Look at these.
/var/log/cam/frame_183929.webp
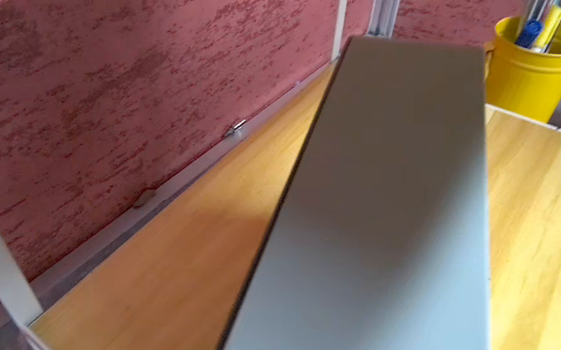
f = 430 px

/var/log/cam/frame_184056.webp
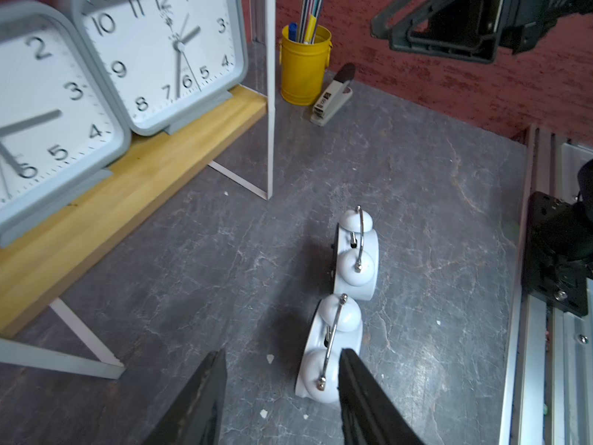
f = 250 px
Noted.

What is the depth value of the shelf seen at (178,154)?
0.221 meters

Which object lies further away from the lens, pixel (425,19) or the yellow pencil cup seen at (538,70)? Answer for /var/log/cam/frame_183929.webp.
Pixel (425,19)

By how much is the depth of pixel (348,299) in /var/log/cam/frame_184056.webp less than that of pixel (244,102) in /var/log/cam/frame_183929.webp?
0.366 meters

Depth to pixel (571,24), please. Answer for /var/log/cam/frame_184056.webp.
0.470 meters

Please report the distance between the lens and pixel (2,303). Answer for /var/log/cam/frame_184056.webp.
0.142 meters

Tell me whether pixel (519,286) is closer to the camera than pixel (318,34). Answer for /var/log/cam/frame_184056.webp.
Yes

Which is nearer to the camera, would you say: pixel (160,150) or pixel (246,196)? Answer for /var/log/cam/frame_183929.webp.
Pixel (246,196)

